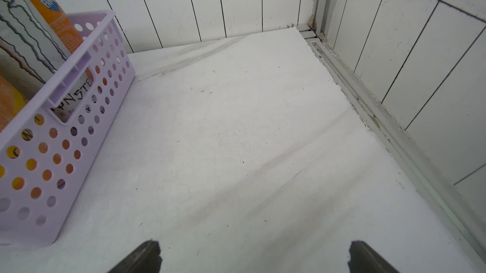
Should the TCP slide left or right to align with the lilac basket at 25,214? Tell me briefly.
Answer: Left!
Along the tool's pointing axis, how far past the tip is the lilac basket at 25,214? Tell me briefly.
Answer: Estimated 44 mm.
